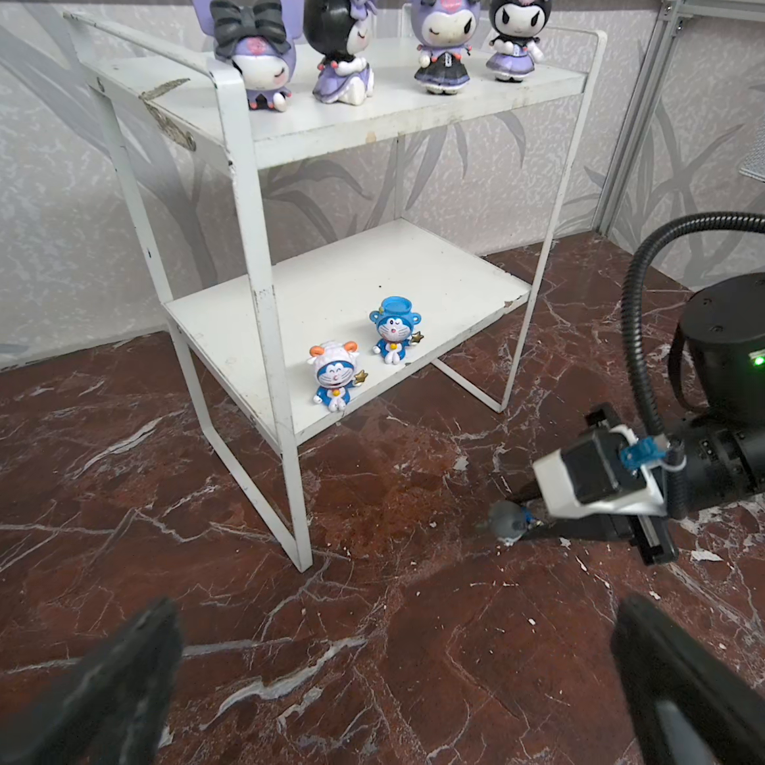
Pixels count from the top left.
From the fingertips, the distance to the blue toy @ (393,316) comes to 25.1 cm.
